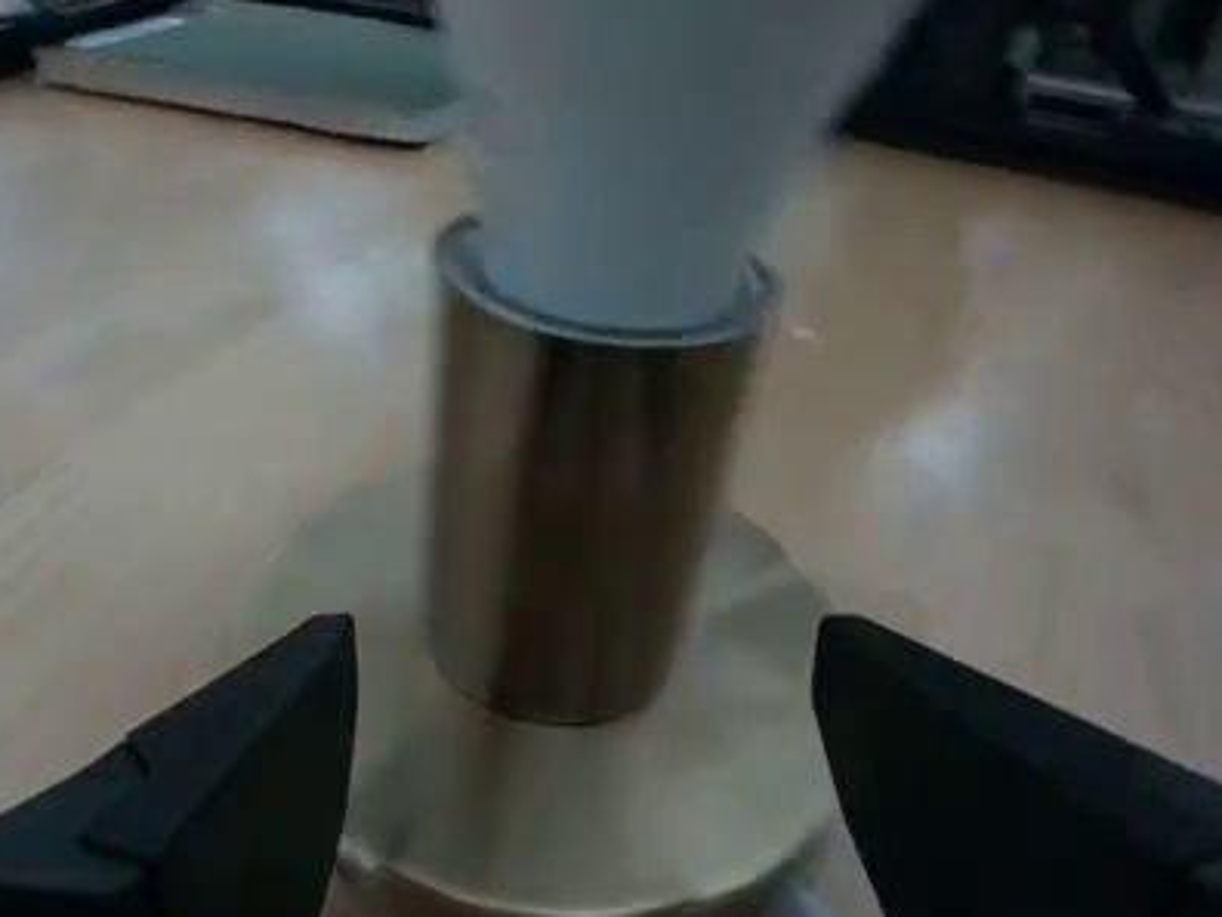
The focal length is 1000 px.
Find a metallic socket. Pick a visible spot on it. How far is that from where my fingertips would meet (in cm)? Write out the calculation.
Where the fingertips would meet: pixel (584, 660), depth ≈ 11.0 cm
Metallic socket: pixel (584, 412), depth ≈ 11.9 cm
Forward = object depth − fingertip depth = 11.9 − 11.0 = 0.9 cm
Right of the fingertips ≈ 0.1 cm
Down from the fingertips ≈ -2.8 cm
Total distance = √(forward² + right² + down²) = √(0.9² + 0.1² + (-2.8)²) = 2.9 cm
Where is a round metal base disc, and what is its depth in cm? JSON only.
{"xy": [569, 856], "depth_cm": 13.2}
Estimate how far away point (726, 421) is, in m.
0.128
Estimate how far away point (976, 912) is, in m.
0.077
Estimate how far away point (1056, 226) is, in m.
0.384
